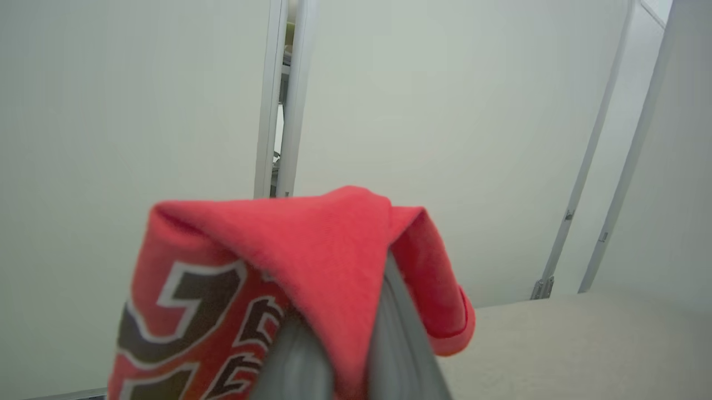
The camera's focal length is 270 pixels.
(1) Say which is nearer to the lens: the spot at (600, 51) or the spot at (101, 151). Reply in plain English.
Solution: It's the spot at (101, 151).
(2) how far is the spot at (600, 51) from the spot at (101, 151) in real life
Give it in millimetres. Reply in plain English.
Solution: They're about 1360 millimeters apart.
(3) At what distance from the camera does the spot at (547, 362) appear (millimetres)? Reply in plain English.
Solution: It's roughly 392 millimeters from the lens.
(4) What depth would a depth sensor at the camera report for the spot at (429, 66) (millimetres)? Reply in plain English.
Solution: It's roughly 622 millimeters from the lens.
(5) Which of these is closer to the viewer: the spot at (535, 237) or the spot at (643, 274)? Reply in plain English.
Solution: Looks like the spot at (643, 274).
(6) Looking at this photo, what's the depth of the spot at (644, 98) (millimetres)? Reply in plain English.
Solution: Approximately 901 millimeters.
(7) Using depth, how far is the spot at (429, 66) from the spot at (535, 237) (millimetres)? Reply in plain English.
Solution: ~808 millimeters
